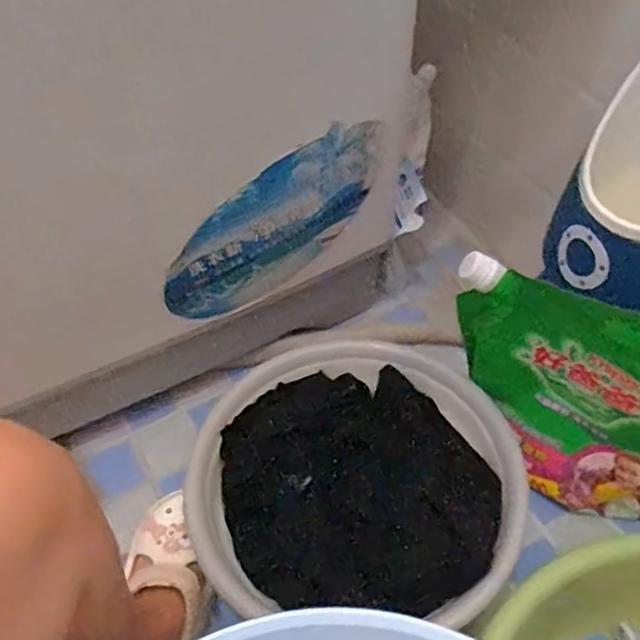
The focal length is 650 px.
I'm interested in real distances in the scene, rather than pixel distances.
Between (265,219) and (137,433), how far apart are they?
373mm

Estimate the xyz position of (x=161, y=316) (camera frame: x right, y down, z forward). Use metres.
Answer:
(-0.177, -0.002, 0.726)

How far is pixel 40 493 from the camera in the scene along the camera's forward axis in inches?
13.21

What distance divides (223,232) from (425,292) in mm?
427

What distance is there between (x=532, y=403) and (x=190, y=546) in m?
0.405

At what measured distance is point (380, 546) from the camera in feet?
2.351

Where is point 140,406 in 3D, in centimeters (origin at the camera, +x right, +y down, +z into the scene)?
(-24.5, 11.8, 87.5)

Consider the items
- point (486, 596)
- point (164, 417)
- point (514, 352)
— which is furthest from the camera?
point (164, 417)

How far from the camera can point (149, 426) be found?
0.891 metres

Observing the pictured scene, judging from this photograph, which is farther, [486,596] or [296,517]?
[296,517]

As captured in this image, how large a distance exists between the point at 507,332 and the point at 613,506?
0.276m

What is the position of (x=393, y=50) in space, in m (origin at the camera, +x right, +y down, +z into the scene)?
(0.073, -0.263, 0.656)

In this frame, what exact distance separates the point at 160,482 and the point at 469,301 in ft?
1.540

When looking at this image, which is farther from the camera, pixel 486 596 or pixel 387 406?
pixel 387 406

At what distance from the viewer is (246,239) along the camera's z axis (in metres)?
0.717

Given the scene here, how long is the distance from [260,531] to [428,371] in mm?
268

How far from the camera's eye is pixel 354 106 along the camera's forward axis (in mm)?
671

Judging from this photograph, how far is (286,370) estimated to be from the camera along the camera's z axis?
2.513 ft

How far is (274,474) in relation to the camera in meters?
0.728

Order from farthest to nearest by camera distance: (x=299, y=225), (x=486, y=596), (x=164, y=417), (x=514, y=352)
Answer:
(x=164, y=417) → (x=299, y=225) → (x=514, y=352) → (x=486, y=596)

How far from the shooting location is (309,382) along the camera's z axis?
77.3 centimetres

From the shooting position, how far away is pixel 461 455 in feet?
2.438

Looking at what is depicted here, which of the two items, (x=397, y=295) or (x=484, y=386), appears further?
(x=397, y=295)
